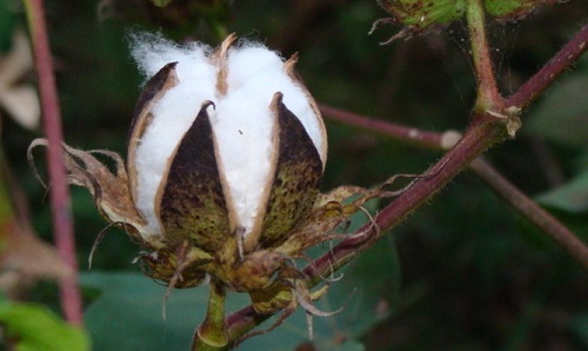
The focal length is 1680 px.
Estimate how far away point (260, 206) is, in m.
0.312
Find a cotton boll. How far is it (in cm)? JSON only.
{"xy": [226, 120], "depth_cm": 31.4}
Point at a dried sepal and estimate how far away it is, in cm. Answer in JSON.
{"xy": [101, 185], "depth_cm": 32.7}
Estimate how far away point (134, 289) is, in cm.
42.9
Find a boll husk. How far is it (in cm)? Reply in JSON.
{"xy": [220, 170], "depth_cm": 31.0}
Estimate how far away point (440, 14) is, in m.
0.342
